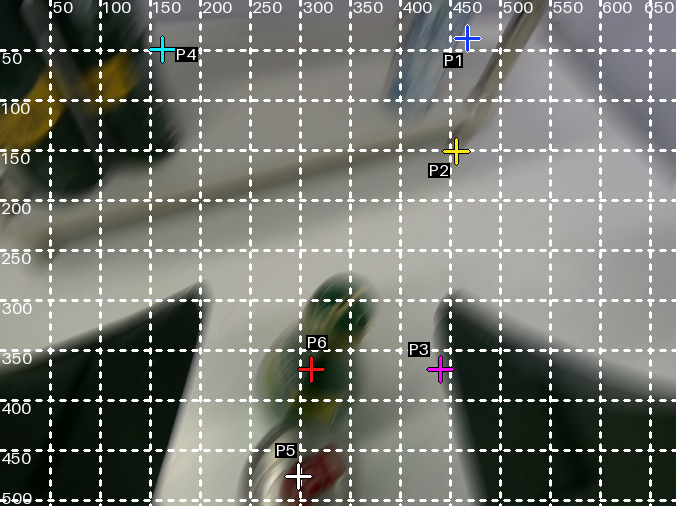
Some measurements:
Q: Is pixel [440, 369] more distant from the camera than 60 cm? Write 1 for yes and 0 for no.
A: 0
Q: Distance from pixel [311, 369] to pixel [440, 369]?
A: roughly 19.8 cm
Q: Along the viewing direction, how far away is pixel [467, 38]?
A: roughly 64.2 cm
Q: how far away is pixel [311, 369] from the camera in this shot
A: roughly 19.5 cm
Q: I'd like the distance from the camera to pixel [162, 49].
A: roughly 41.3 cm
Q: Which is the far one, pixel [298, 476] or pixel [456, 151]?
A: pixel [456, 151]
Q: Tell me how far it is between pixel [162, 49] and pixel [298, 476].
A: roughly 41.5 cm
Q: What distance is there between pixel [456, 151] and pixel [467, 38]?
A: roughly 26.2 cm
